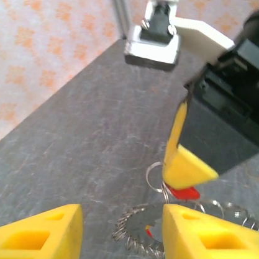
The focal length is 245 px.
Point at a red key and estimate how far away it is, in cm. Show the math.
Position in the image: (184, 193)
Edge pixels: (170, 192), (199, 194)
Span in the image = sqrt((199 - 170)^2 + (194 - 192)^2) = 29 px
Physical span ≈ 2.4 cm
Depth = focal length * physical span / span in the image = 245 * 2.4 / 29 = 20.3 cm
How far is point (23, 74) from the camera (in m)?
0.625
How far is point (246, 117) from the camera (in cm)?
16.8
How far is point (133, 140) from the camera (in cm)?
48.3
